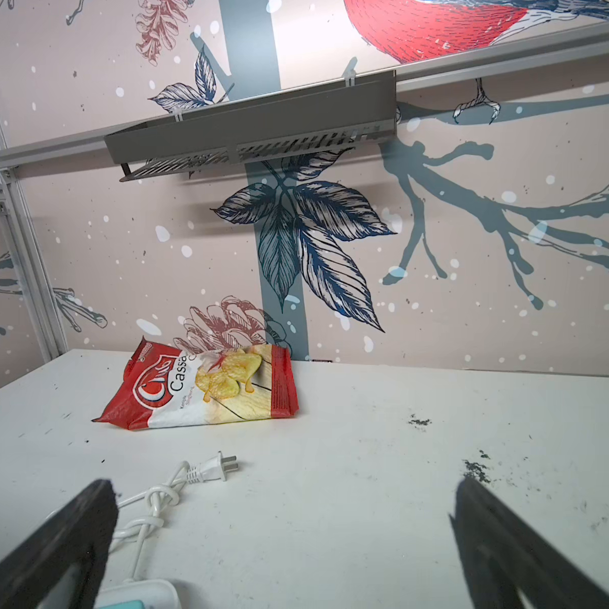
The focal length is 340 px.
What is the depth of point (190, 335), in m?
0.74
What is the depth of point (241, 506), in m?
0.36
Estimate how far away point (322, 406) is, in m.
0.50
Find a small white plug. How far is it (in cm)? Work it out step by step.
Position in the image: (213, 468)
Edges: (192, 483), (235, 458)
Apparent span = sqrt((235 - 192)^2 + (483 - 458)^2) = 50 px
Real span: about 5.5 cm
Depth = focal length * real span / apparent span = 340 * 5.5 / 50 = 37.4 cm
